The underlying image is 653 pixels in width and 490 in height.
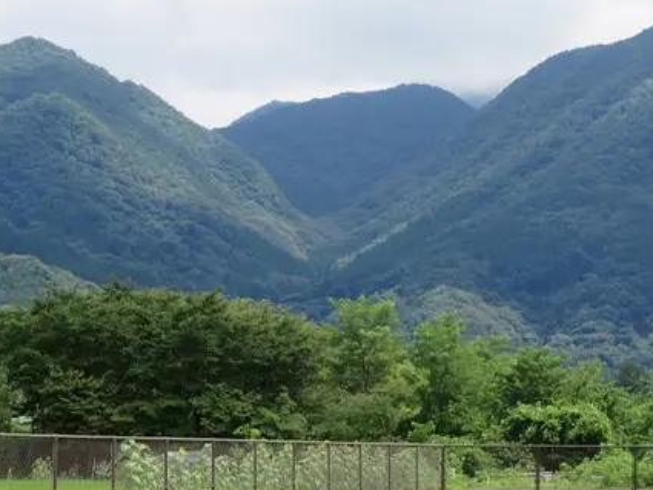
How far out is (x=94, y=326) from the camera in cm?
7872

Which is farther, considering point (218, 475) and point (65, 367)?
point (65, 367)

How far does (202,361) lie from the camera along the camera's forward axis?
254 ft

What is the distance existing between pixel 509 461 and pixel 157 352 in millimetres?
19342

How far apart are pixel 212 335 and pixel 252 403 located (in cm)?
428

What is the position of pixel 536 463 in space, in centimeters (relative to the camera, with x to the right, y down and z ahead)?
(700, 728, 4851)

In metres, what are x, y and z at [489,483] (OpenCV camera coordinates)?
(7.53, 11.04, 67.58)

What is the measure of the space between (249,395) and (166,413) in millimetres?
4323

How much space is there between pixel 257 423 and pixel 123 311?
1132 centimetres

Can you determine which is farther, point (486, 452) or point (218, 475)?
point (486, 452)

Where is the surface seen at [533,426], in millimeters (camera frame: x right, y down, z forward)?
(10827, 9484, 76126)

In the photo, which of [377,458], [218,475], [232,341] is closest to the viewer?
[218,475]

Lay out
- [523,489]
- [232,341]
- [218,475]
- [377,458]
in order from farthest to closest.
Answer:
[232,341] → [523,489] → [377,458] → [218,475]

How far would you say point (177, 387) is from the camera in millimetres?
77729

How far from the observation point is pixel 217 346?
77846 mm

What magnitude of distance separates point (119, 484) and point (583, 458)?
32092 millimetres

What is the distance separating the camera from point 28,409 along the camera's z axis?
7493cm

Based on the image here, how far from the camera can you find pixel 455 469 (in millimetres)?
69571

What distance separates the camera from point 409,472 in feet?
178

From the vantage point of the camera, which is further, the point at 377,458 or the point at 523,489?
the point at 523,489

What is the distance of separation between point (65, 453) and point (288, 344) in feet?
117

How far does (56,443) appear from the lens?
93.8 feet

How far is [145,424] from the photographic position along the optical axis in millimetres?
75814
